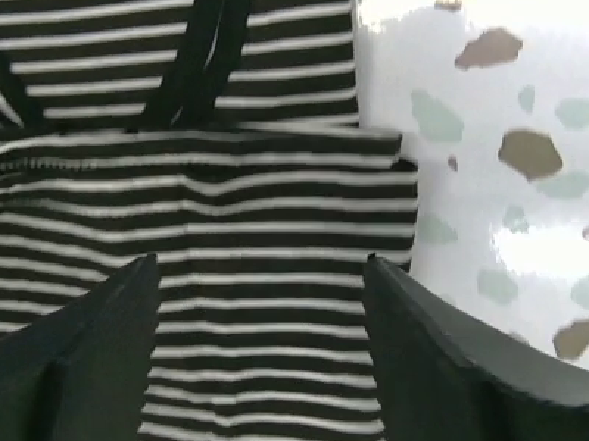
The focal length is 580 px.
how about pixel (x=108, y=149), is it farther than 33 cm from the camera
nope
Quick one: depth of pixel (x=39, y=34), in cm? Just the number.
22.1
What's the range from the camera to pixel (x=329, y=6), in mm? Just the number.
196
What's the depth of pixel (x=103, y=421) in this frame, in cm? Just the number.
10.2
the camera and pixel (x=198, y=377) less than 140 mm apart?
nope
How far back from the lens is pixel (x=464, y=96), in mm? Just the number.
199
